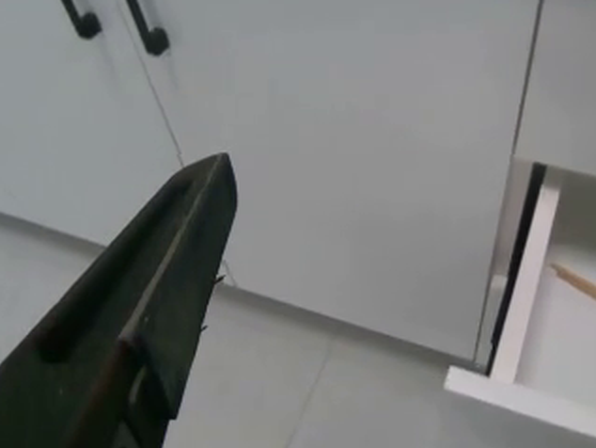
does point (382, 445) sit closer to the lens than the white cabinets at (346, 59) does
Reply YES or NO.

NO.

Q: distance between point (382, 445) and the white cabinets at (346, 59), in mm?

Around 626 mm, point to point.

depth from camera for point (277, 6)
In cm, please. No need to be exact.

That's 53 cm.

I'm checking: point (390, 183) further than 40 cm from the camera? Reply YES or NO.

YES.

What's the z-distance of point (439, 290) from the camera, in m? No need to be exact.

Looks like 0.78 m.

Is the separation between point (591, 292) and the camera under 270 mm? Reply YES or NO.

NO.

